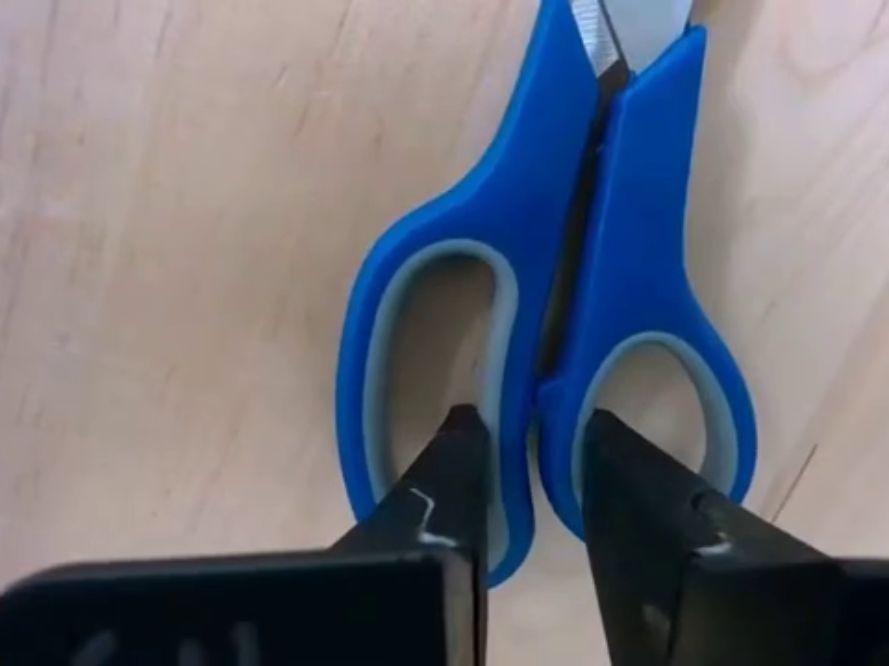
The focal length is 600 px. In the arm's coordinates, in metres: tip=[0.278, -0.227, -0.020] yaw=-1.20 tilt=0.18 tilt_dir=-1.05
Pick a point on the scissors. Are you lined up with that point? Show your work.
Scissors: pixel (588, 160)
Spot straight below the gripper: (553, 442)
Gap right in the picture ≈ 0.001 m
Gap up in the picture ≈ 0.050 m
Picture right, in the arm's axes = (cos(yaw), sin(yaw)) = (cos(-1.20), sin(-1.20)) = (0.362, -0.932)
Picture up, in the arm's axes = (-sin(yaw), cos(yaw)) = (0.932, 0.362)
Move = gap right × picture right + gap up × picture up = 0.001 × (0.362, -0.932) + 0.050 × (0.932, 0.362) = (0.047, 0.017) m
New position = tip + move = (0.278, -0.227) + (0.047, 0.017) = (0.325, -0.210) m
Distance to move = √(0.047² + 0.017²) = 0.050 m
Lined up (within 0.02 m)? 0.050 ≥ 0.02, so no
